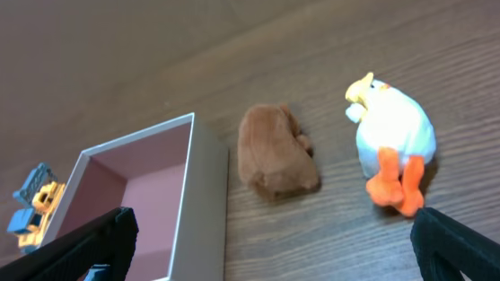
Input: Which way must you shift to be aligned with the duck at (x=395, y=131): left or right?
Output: Right
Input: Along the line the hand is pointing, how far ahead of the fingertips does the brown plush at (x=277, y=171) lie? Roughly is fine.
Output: 7 in
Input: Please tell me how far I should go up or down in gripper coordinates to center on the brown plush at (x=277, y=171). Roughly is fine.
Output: Down by 4 in
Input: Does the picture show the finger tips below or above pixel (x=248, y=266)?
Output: Above
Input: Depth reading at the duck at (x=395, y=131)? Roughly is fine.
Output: 11 in
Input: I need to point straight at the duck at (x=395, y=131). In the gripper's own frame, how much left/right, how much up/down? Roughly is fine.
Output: Right by 4 in and down by 2 in
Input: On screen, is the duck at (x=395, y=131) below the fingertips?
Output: No
